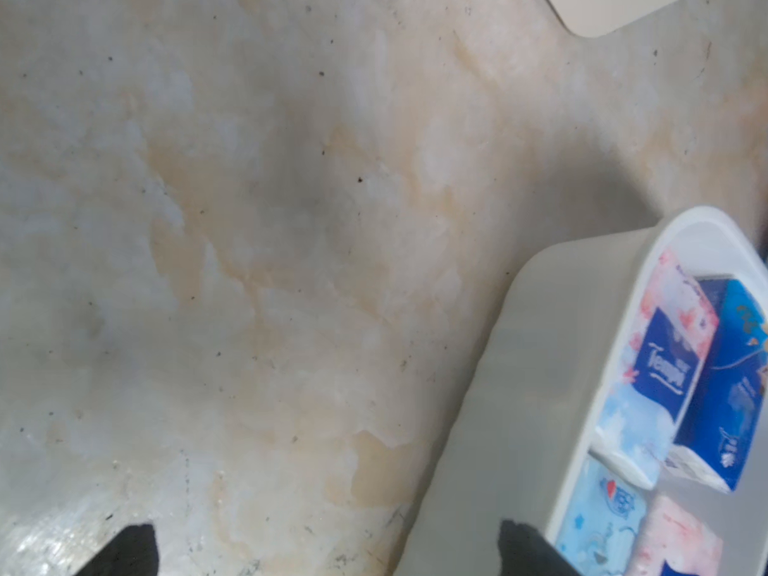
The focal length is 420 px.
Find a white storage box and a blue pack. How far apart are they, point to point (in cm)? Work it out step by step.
White storage box: at (534, 399), depth ≈ 15.5 cm
Blue pack: at (706, 454), depth ≈ 16.9 cm
Offset across the image ≈ 8.0 cm
Depth offset = 16.9 − 15.5 = 1.4 cm
Distance = √(offset across the image² + depth offset²) = √(8.0² + 1.4²) = 8.1 cm
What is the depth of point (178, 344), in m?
0.138
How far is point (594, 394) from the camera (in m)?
0.134
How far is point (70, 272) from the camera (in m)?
0.124
